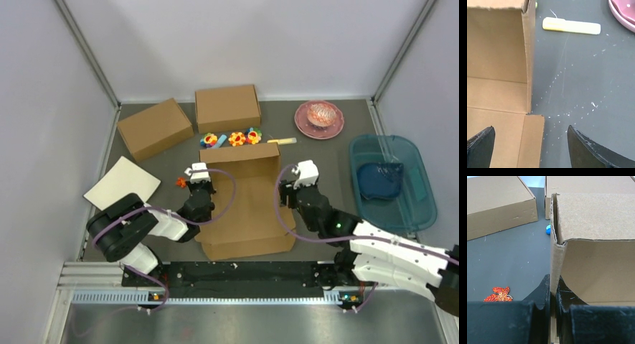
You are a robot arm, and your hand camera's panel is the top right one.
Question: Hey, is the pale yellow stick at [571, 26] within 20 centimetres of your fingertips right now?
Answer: no

